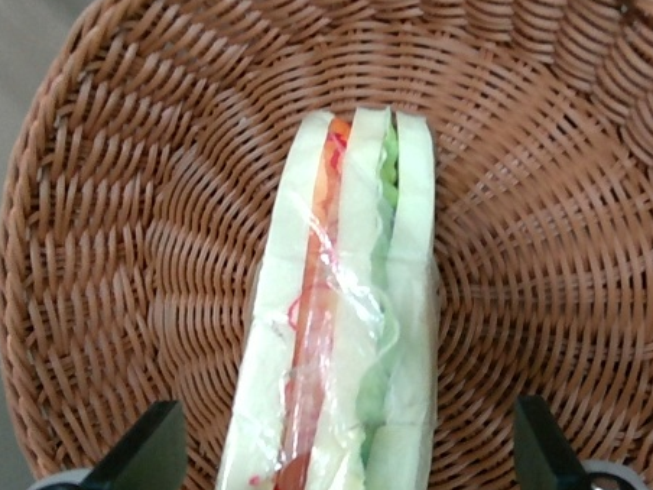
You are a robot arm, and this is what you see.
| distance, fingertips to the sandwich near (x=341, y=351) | 2.1 cm |
